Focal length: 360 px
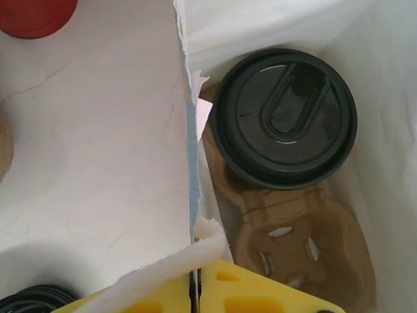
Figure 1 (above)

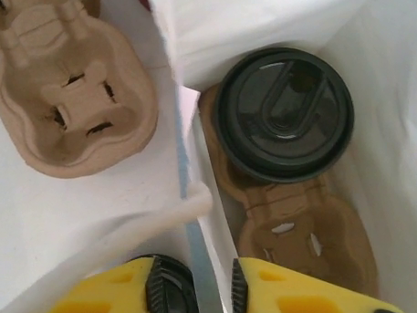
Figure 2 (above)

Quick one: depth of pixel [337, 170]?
By my estimate, pixel [337, 170] is 30.5 centimetres from the camera.
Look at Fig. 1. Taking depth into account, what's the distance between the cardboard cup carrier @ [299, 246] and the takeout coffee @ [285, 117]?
A string stretched from the cardboard cup carrier @ [299, 246] to the takeout coffee @ [285, 117] would measure 12.5 centimetres.
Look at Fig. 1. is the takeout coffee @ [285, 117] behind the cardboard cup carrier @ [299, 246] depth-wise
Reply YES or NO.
NO
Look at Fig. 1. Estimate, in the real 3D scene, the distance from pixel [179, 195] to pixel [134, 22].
Straight-line distance, pixel [179, 195] to pixel [134, 22]: 17.0 centimetres.
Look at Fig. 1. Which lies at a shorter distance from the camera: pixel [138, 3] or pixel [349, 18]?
Checking pixel [138, 3] against pixel [349, 18], the one with less depth is pixel [349, 18].
